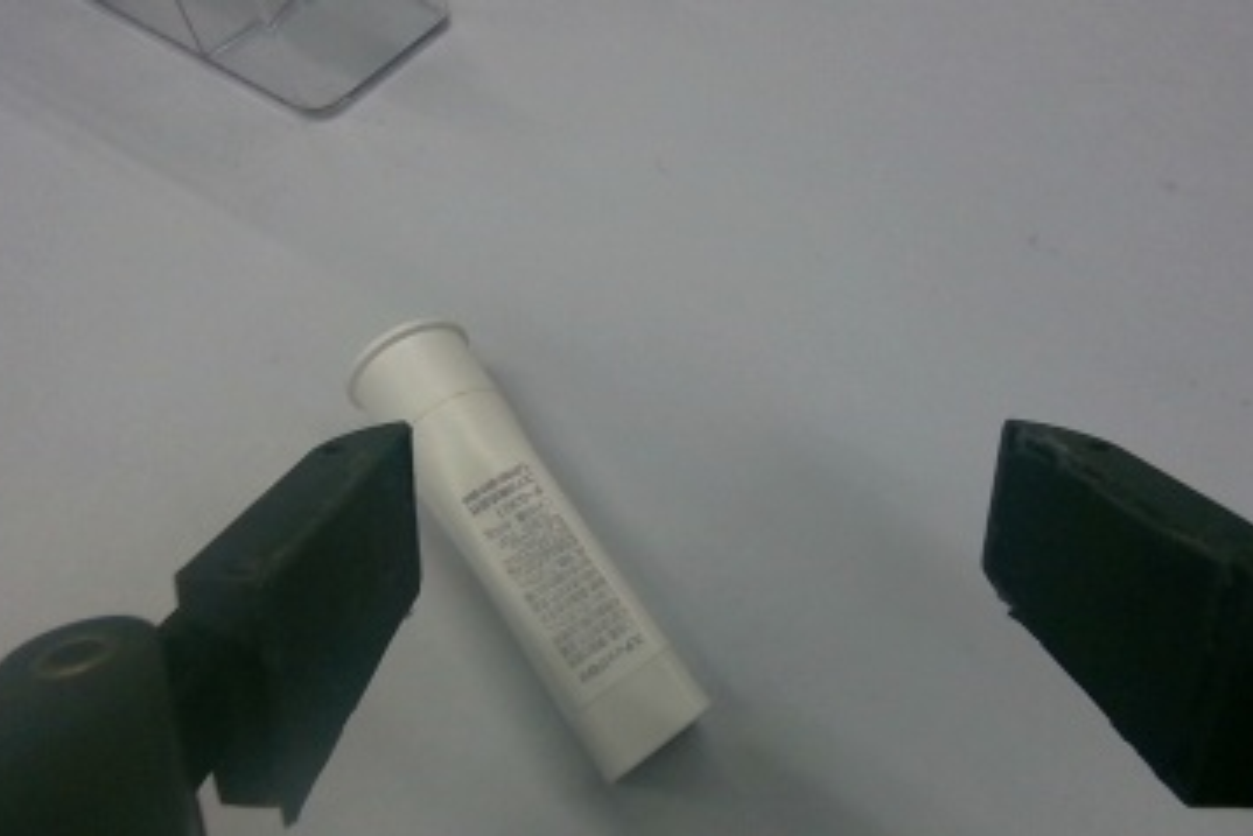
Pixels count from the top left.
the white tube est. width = 0.8 inches
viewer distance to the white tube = 5.0 inches
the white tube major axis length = 3.4 inches
